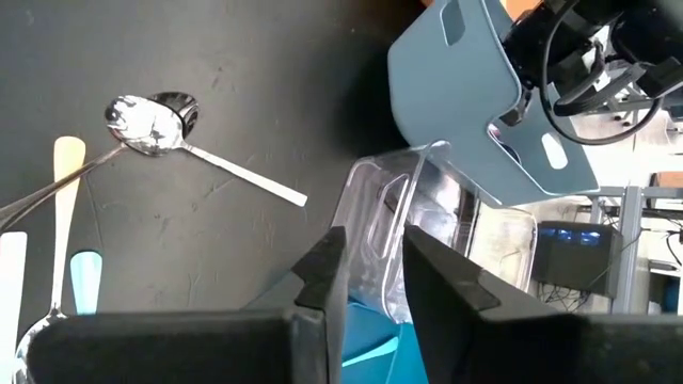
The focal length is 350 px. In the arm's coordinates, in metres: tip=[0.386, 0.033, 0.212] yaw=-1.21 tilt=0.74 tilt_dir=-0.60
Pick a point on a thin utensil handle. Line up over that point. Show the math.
Thin utensil handle: at (275, 188)
Going straight down, the gripper lands at: (192, 224)
Gap right in the image: about 0.073 m
Gap up in the image: about 0.031 m
Image right, in the arm's axes = (cos(yaw), sin(yaw)) = (cos(-1.21), sin(-1.21)) = (0.353, -0.936)
Image up, in the arm's axes = (-sin(yaw), cos(yaw)) = (0.936, 0.353)
Move = gap right * image right + gap up * image up = 0.073 * (0.353, -0.936) + 0.031 * (0.936, 0.353) = (0.055, -0.057) m
New position = tip + move = (0.386, 0.033) + (0.055, -0.057) = (0.441, -0.024) m
Distance to move = sqrt(0.055^2 + (-0.057)^2) = 0.079 m
Already lined up (within 0.02 m)? 0.079 >= 0.02, so no
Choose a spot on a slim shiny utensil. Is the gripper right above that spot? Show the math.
Slim shiny utensil: at (69, 147)
Going straight down, the gripper lands at: (192, 224)
Gap right in the image: about -0.081 m
Gap up in the image: about 0.053 m
Image right, in the arm's axes = (cos(yaw), sin(yaw)) = (cos(-1.21), sin(-1.21)) = (0.353, -0.936)
Image up, in the arm's axes = (-sin(yaw), cos(yaw)) = (0.936, 0.353)
Move = gap right * image right + gap up * image up = -0.081 * (0.353, -0.936) + 0.053 * (0.936, 0.353) = (0.021, 0.095) m
New position = tip + move = (0.386, 0.033) + (0.021, 0.095) = (0.407, 0.128) m
Distance to move = sqrt(0.021^2 + 0.095^2) = 0.097 m
Lined up (within 0.02 m)? 0.097 >= 0.02, so no
